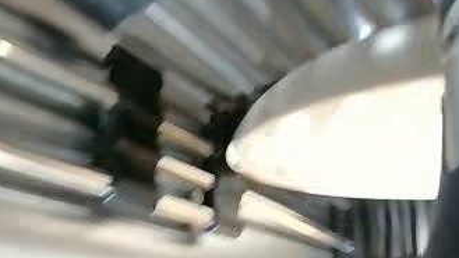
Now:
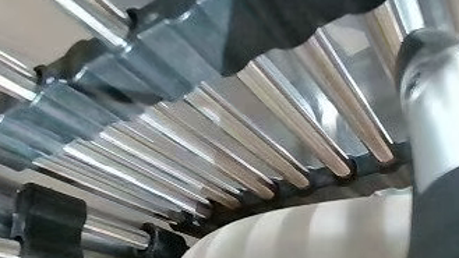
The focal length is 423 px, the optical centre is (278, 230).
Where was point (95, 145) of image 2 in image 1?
[175, 6]
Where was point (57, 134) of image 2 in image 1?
out of view
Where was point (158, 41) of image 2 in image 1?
out of view
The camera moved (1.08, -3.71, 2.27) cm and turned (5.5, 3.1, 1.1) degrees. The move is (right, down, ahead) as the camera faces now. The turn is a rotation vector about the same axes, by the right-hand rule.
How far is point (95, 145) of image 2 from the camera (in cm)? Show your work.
In image 1: (175, 6)
Lens distortion: small
Corrected for the turn = (175, 6) rotated by (-5.5, -3.1, -1.1) degrees = (152, 55)
Disparity in y = 55 - 145 = -90 px
Pixels from centre = 55 - 230 = -175 px
Depth = (focal length · move down - pixels from centre · move ahead) / disparity = (423 · (-3.71) - (-175) · 2.27) / (-90) = (-1569.33 - (-397.25)) / (-90) = -1172.08 / (-90) = 13.0 cm
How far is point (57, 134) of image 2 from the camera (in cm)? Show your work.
In image 1: out of view, so can't triangulate
Depth ≈ 11.9 cm
